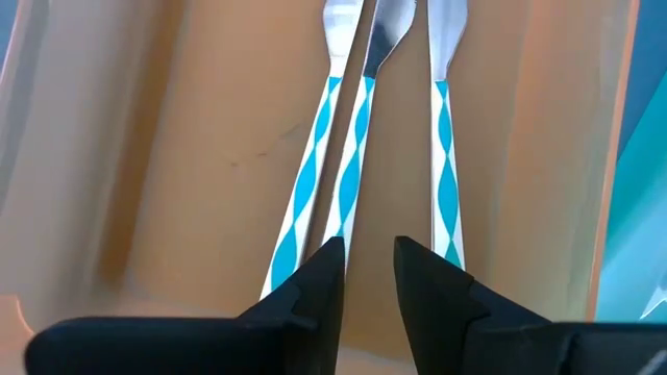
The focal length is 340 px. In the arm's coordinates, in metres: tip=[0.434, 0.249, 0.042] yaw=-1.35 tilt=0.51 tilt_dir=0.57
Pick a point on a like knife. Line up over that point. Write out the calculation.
Like knife: at (448, 241)
Spot straight below the gripper: (376, 246)
Error right in the image: about 0.030 m
Error up in the image: about 0.002 m
Image right, in the arm's axes = (cos(yaw), sin(yaw)) = (cos(-1.35), sin(-1.35)) = (0.219, -0.976)
Image up, in the arm's axes = (-sin(yaw), cos(yaw)) = (0.976, 0.219)
Move = error right * image right + error up * image up = 0.030 * (0.219, -0.976) + 0.002 * (0.976, 0.219) = (0.009, -0.029) m
New position = tip + move = (0.434, 0.249) + (0.009, -0.029) = (0.443, 0.220) m
Length of the move = sqrt(0.009^2 + (-0.029)^2) = 0.030 m
Lined up to begin with (within 0.02 m)? 0.030 >= 0.02, so no
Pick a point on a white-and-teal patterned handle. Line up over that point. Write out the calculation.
White-and-teal patterned handle: at (350, 175)
Spot straight below the gripper: (376, 246)
Error right in the image: about -0.009 m
Error up in the image: about 0.031 m
Image right, in the arm's axes = (cos(yaw), sin(yaw)) = (cos(-1.35), sin(-1.35)) = (0.219, -0.976)
Image up, in the arm's axes = (-sin(yaw), cos(yaw)) = (0.976, 0.219)
Move = error right * image right + error up * image up = -0.009 * (0.219, -0.976) + 0.031 * (0.976, 0.219) = (0.028, 0.016) m
New position = tip + move = (0.434, 0.249) + (0.028, 0.016) = (0.462, 0.265) m
Length of the move = sqrt(0.028^2 + 0.016^2) = 0.032 m
Lined up to begin with (within 0.02 m)? 0.032 >= 0.02, so no
